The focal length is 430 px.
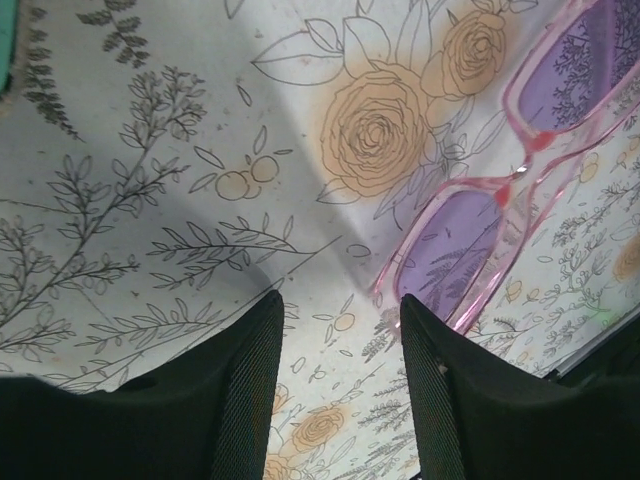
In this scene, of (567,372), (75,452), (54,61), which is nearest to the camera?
(75,452)

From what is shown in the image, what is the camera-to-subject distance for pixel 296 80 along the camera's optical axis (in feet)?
0.387

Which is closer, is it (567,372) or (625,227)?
(625,227)

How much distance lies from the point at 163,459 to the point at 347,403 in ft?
0.520

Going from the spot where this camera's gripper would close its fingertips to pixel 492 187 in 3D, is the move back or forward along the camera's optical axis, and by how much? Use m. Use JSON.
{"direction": "forward", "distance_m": 0.022}

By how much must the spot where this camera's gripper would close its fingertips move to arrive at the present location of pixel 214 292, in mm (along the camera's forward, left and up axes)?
(-7, 42, 3)

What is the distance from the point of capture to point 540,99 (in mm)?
158

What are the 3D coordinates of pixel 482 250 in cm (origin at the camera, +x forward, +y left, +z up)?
(18.8, -7.3, -0.5)

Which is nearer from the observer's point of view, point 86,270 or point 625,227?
point 86,270

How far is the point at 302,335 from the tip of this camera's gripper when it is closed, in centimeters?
3.0

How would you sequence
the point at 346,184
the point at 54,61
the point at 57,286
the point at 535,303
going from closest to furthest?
1. the point at 54,61
2. the point at 57,286
3. the point at 346,184
4. the point at 535,303

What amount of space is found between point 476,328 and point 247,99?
0.167m

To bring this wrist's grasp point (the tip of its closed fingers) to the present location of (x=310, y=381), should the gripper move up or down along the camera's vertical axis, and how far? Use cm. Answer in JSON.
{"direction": "down", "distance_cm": 4.0}

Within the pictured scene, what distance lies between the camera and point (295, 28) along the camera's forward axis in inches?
4.37

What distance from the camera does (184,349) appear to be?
148 millimetres

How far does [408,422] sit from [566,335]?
0.124 metres

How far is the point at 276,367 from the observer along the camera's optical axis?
129 millimetres

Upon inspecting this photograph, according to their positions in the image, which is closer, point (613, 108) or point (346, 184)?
point (346, 184)

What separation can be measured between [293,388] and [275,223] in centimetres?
8.0

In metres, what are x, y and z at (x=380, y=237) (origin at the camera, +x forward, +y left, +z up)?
(0.159, -0.023, 0.001)

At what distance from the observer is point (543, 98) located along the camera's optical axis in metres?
0.158

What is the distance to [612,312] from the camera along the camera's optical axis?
284mm

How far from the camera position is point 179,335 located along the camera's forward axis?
0.144 metres

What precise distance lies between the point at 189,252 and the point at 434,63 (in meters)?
0.095

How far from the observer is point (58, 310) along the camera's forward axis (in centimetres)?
12.3

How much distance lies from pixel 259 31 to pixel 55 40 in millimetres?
44

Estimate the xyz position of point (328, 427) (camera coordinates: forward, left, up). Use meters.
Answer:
(0.207, -0.004, -0.091)
